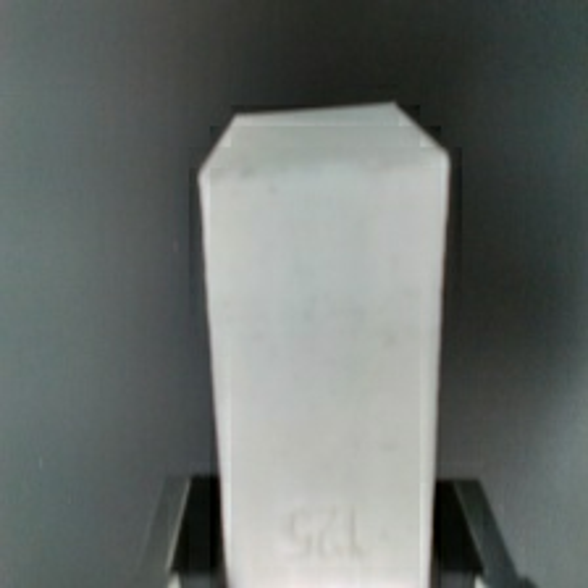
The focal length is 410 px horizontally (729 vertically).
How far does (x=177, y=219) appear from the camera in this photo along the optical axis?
0.105m

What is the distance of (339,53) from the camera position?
95 mm

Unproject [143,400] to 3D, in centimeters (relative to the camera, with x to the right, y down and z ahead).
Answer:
(-4.2, 1.7, 11.4)

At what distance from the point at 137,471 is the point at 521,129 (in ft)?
0.359

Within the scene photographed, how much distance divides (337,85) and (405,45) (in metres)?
0.016

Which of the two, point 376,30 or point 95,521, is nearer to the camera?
point 376,30

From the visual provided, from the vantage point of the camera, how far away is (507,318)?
99mm

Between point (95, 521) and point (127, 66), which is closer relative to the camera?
point (127, 66)

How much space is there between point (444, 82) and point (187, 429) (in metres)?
0.082

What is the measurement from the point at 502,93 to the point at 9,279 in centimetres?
12.8

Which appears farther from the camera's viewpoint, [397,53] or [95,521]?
[95,521]

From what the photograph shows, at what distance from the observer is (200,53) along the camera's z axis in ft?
0.322

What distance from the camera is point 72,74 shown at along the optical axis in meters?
0.103

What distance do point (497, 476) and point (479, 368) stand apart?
1.7 cm

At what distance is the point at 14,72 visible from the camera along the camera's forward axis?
0.343ft

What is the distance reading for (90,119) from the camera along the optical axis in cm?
10.4

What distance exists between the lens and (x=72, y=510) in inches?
4.83

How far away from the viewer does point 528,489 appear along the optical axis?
10.6 centimetres

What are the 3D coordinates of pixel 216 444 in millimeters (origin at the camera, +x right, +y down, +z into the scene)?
(-22, 24, 113)

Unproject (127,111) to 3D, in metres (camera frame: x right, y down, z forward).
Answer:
(-0.042, -0.025, 0.102)

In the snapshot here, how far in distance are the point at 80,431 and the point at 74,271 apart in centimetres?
2.7
